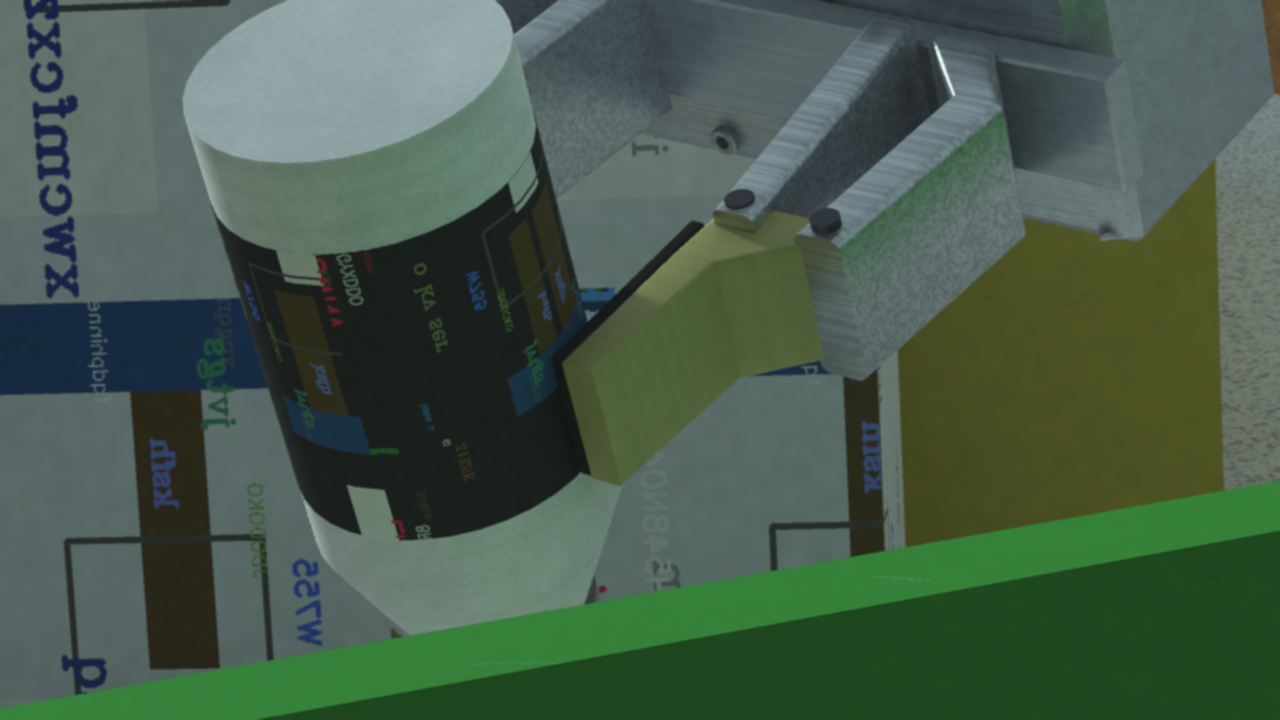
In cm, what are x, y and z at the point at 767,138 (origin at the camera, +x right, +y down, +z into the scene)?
(2.0, -3.6, 71.4)

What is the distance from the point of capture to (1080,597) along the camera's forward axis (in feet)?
1.515

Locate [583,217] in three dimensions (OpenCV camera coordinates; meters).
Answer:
(-0.011, -0.028, 0.874)

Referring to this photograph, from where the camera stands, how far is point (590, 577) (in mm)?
655

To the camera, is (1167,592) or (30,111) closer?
(1167,592)

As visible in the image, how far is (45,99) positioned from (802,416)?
0.163 meters

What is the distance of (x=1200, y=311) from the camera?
971 millimetres

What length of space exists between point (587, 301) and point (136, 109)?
0.097 meters

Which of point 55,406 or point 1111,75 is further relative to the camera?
point 55,406

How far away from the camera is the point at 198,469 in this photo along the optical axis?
893mm

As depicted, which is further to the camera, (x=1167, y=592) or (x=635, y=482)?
(x=635, y=482)

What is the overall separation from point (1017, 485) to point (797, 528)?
0.114 meters

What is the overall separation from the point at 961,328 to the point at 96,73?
8.20 inches

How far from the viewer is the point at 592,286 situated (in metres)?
0.876

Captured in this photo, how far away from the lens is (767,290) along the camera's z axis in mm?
638

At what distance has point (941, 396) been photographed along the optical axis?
3.211ft

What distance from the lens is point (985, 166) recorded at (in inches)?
25.61

